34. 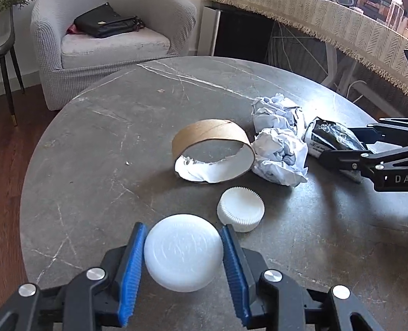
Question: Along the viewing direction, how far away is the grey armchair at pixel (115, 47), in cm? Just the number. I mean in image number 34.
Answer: 83

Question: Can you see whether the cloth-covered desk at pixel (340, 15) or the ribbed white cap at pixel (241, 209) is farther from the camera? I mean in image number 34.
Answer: cloth-covered desk

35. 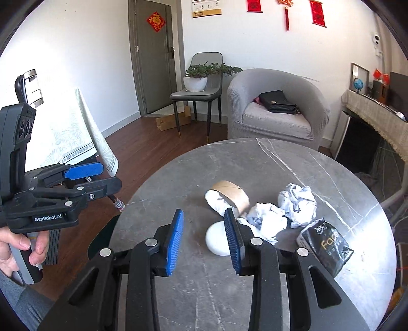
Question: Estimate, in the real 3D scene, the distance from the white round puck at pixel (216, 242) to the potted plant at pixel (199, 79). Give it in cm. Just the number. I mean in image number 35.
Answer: 134

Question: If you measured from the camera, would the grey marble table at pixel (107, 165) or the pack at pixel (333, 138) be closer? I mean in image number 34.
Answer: grey marble table

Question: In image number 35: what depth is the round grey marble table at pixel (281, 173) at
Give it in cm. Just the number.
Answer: 25

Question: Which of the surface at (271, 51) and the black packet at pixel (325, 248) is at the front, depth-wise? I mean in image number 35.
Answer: black packet at pixel (325, 248)

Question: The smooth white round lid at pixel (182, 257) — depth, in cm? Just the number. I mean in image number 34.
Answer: 10

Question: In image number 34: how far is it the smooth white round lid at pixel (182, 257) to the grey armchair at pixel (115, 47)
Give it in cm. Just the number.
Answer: 96

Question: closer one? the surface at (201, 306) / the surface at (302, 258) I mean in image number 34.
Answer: surface at (201, 306)

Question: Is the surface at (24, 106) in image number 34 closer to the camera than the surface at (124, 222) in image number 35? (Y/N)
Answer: N

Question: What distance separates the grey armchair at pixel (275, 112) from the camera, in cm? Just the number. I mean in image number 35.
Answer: 98

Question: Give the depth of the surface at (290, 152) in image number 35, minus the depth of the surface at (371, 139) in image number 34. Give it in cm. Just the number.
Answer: 9

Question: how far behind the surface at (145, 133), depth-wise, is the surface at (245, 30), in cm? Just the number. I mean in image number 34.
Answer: 120

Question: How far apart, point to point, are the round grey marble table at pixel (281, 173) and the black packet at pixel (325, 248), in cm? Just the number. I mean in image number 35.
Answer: 16

